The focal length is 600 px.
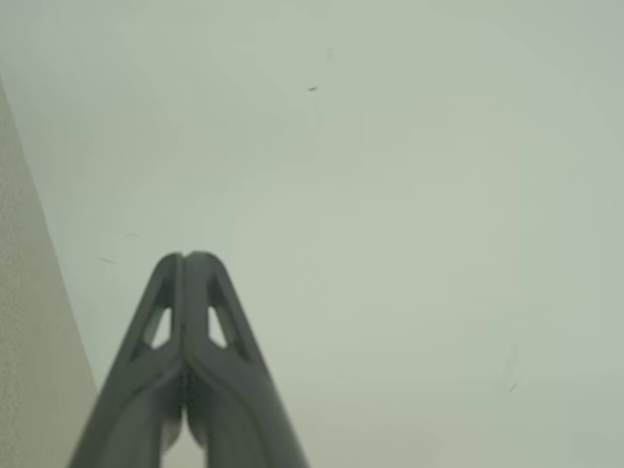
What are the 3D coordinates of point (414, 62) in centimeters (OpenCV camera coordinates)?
(9.4, -16.4, 59.8)

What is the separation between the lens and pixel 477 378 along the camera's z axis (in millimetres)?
822

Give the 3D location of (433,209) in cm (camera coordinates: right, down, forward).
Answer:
(12.7, -2.8, 68.4)

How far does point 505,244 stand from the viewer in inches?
28.23

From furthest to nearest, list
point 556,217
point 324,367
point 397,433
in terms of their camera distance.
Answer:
point 397,433 → point 324,367 → point 556,217

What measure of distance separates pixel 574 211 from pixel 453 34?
24.5cm

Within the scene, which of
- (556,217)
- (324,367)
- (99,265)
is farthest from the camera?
(324,367)

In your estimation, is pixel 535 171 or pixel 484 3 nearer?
pixel 484 3

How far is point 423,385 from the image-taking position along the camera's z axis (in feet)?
2.684

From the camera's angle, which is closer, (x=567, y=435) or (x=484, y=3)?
(x=484, y=3)

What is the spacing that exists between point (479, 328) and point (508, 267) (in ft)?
0.302

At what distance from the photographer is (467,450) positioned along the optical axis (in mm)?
893

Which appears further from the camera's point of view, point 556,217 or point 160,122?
point 556,217

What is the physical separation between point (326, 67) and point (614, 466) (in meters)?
0.708

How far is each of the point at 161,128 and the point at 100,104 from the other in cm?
6.5

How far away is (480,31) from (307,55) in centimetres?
16.0

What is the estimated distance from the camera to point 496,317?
2.530ft

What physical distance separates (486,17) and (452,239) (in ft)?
0.779

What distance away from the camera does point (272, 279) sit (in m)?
0.693

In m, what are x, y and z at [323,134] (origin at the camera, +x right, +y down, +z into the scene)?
(0.009, -0.101, 0.615)

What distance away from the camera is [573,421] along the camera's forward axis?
870mm

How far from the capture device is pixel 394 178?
657 millimetres

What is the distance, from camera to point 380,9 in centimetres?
56.7
